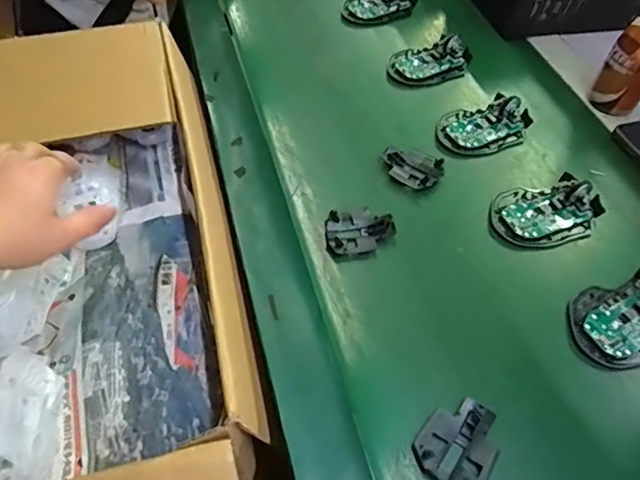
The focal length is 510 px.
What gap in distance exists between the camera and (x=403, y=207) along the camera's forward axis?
1.695ft

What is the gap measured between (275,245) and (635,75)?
1.486 ft

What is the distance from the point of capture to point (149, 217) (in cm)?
53.8

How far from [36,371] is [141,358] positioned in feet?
0.250

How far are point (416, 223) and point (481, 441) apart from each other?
8.29 inches

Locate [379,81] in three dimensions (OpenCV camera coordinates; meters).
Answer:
(0.075, -0.200, 0.642)

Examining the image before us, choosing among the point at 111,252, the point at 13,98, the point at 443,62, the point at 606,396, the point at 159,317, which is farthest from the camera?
the point at 443,62

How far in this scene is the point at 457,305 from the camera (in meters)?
0.460

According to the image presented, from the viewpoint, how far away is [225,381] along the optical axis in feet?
1.214

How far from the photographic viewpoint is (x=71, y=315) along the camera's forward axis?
1.533 feet

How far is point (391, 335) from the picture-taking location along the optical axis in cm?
44.0

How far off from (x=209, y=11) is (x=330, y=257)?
0.439 meters

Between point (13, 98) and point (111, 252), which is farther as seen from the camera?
point (13, 98)

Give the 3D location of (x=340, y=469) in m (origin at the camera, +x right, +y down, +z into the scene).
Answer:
(0.015, 0.164, 0.369)

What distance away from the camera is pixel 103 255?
1.675ft

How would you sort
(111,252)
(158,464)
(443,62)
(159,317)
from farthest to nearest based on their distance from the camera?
(443,62) > (111,252) > (159,317) > (158,464)

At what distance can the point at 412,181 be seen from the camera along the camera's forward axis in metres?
0.528

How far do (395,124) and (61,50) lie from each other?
1.292ft

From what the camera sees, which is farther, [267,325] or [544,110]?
[544,110]

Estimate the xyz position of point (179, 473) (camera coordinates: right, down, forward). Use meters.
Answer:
(-0.090, 0.150, 0.336)

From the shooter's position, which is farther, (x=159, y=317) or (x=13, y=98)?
(x=13, y=98)

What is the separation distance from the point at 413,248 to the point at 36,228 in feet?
1.042

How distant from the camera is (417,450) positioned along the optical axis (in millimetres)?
371
